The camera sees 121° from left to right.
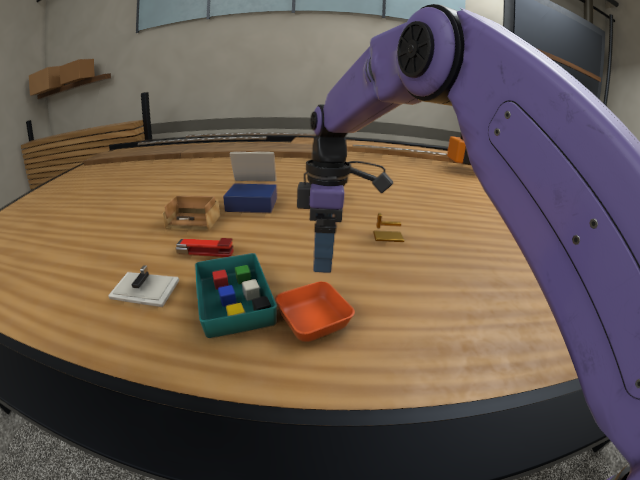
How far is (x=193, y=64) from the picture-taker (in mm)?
2101

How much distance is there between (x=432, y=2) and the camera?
5.837 feet

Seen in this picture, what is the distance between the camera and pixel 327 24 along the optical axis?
195.6cm

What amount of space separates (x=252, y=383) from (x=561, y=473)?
1469 millimetres

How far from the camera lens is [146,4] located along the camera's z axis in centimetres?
175.7

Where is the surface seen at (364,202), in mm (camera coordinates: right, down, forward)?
(151, -128, 1019)

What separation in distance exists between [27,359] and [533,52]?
695 millimetres

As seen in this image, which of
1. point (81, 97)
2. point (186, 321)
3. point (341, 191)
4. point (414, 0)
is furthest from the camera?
point (81, 97)

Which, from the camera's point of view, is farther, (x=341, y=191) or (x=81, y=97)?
(x=81, y=97)

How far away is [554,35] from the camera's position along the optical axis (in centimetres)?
150.5

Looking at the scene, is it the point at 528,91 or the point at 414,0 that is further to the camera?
the point at 414,0

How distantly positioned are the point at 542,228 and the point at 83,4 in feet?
12.105

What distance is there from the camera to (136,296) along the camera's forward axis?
52.1cm

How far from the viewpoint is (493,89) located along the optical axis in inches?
4.78

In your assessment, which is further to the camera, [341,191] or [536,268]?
[341,191]

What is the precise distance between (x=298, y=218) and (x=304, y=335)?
0.484 meters

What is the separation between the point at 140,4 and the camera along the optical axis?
1749 mm

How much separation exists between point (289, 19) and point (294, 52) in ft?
0.948

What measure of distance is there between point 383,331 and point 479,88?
443 mm

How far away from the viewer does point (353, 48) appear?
205.0 centimetres

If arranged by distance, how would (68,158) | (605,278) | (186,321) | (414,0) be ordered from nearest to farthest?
1. (605,278)
2. (186,321)
3. (414,0)
4. (68,158)

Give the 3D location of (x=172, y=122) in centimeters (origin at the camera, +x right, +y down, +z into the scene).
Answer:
(-131.3, -104.6, 234.2)

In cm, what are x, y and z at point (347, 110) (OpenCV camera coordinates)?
(3.0, -14.4, 31.4)
